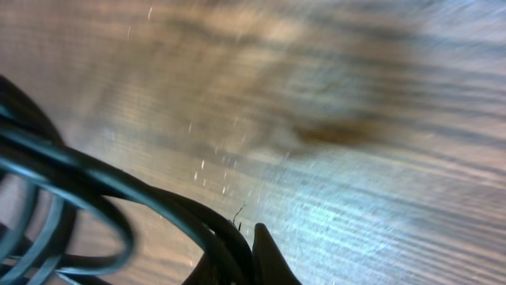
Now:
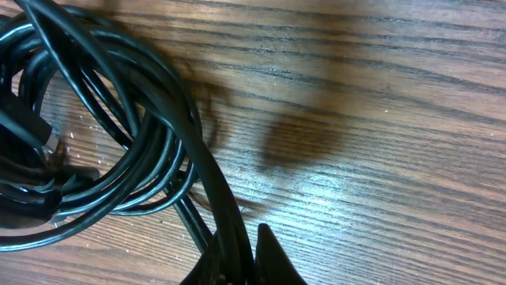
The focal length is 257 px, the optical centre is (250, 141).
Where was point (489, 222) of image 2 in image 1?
out of view
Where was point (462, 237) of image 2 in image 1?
out of view
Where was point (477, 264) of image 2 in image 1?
out of view
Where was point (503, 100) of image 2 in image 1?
out of view
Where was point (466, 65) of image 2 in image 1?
out of view
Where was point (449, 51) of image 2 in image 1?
out of view
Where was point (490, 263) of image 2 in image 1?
out of view
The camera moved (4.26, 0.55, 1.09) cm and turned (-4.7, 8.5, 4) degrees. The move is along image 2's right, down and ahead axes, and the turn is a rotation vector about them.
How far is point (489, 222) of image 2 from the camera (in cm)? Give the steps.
Same point in image 1: out of view, so can't triangulate
Depth ≈ 9.8 cm
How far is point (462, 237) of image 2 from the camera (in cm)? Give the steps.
Same point in image 1: out of view, so can't triangulate
Depth ≈ 10.3 cm
